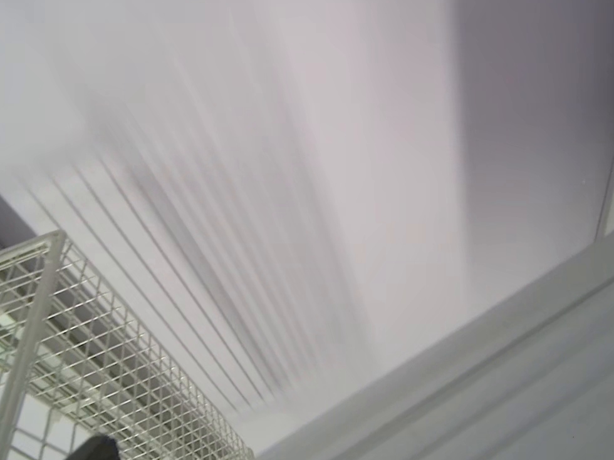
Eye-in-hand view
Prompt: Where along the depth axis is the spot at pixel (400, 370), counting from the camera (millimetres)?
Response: 77

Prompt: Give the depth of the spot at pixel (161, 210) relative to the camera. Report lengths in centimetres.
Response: 25.4

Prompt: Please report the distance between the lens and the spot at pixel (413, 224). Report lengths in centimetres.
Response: 30.5

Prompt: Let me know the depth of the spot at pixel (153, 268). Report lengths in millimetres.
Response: 278

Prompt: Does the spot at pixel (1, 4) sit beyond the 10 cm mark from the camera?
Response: yes

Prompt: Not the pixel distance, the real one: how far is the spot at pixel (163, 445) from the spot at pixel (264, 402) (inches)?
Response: 3.8

